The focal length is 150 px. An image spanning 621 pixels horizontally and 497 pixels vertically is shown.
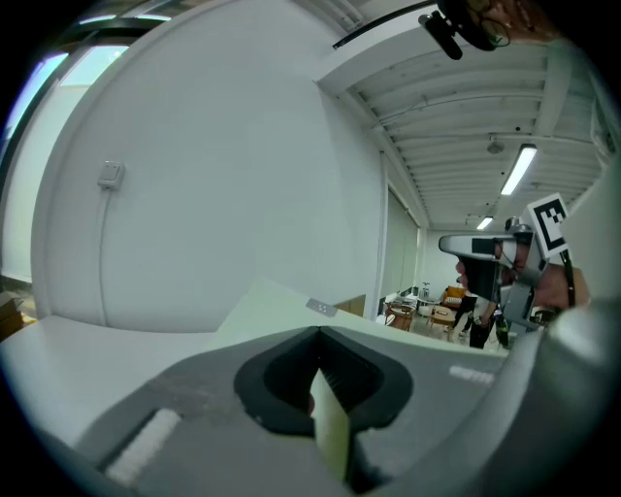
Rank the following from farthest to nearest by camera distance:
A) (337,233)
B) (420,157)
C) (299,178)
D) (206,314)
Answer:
(420,157) > (337,233) > (299,178) > (206,314)

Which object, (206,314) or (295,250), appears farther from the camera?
(295,250)

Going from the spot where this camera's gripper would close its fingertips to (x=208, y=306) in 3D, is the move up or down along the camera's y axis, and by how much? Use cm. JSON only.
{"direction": "down", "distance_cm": 15.9}

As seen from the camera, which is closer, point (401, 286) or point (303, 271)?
point (303, 271)

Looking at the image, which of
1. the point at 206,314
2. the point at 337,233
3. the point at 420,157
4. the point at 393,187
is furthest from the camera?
the point at 393,187

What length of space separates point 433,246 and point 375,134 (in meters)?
4.102

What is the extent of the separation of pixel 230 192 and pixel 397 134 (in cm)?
194.7

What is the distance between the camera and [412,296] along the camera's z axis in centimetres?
364.4

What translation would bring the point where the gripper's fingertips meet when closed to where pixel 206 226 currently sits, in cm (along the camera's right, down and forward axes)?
(-41.3, -15.0, 36.3)

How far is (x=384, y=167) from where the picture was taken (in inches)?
58.31

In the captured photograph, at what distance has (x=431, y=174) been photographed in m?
1.853

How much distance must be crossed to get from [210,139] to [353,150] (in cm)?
106.9

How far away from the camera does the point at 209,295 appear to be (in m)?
0.489

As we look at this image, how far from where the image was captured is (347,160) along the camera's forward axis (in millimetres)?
1022

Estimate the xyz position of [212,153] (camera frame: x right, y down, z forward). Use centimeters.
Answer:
(-40.3, -38.9, 44.3)

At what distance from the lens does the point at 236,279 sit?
1.848 feet

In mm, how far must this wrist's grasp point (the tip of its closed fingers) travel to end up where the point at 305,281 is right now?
716

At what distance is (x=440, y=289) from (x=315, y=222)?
15.529 ft

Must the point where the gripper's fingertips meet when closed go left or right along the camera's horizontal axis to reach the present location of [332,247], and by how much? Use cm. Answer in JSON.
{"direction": "right", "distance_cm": 11.0}

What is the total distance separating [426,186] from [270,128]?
2.946m

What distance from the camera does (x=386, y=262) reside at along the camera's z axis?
6.797 ft

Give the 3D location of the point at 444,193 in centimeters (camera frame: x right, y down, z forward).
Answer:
(263.1, -118.8, 225.7)

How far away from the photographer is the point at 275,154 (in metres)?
0.627

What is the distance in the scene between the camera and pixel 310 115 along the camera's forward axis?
742mm

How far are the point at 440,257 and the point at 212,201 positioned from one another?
5261mm

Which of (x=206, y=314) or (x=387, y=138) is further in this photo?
(x=387, y=138)

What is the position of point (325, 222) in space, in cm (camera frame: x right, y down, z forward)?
(7.0, -18.4, 89.6)
